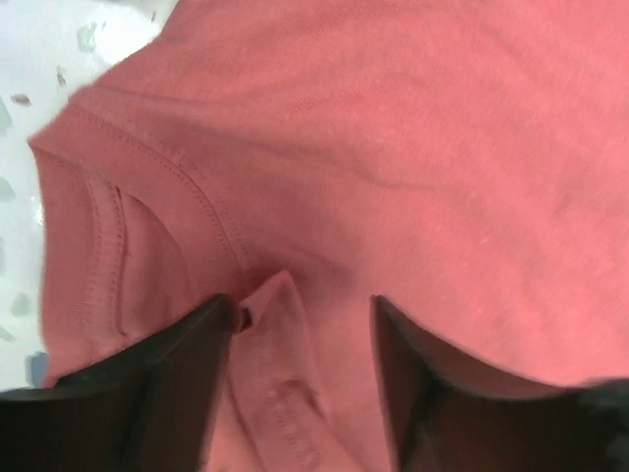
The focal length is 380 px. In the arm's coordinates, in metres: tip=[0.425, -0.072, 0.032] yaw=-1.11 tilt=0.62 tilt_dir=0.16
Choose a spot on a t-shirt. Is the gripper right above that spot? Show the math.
T-shirt: at (302, 157)
Going straight down, the gripper lands at: (293, 287)
Gap right in the picture ≈ 0.004 m
Gap up in the picture ≈ 0.054 m
Picture right, in the arm's axes = (cos(yaw), sin(yaw)) = (cos(-1.11), sin(-1.11)) = (0.445, -0.896)
Picture up, in the arm's axes = (-sin(yaw), cos(yaw)) = (0.896, 0.445)
Move = gap right × picture right + gap up × picture up = 0.004 × (0.445, -0.896) + 0.054 × (0.896, 0.445) = (0.050, 0.020) m
Target = tip + move = (0.425, -0.072) + (0.050, 0.020) = (0.475, -0.052) m
Distance to move = √(0.050² + 0.020²) = 0.054 m
Lined up (within 0.02 m)? 0.054 ≥ 0.02, so no
